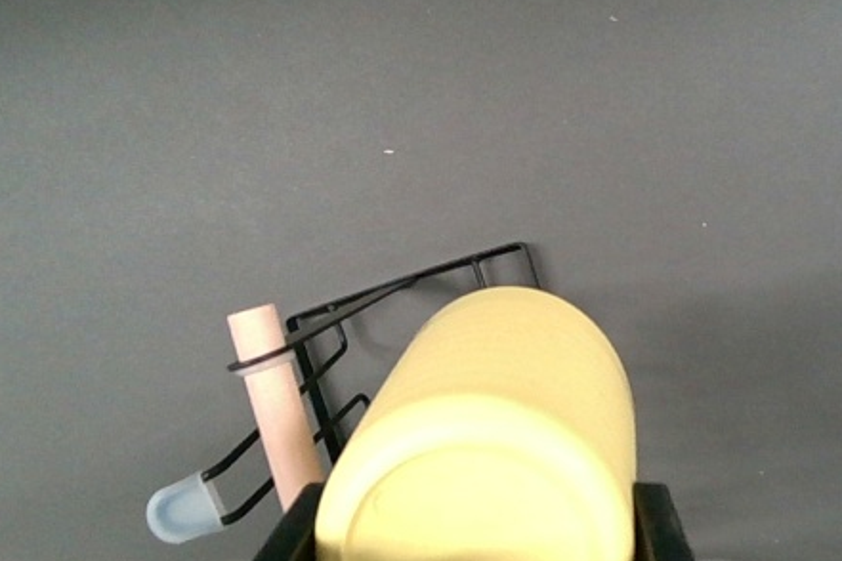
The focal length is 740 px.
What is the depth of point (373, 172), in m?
0.38
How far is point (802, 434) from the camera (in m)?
0.37
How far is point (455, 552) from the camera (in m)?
0.13
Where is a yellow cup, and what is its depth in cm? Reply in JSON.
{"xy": [472, 533], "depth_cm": 12.7}
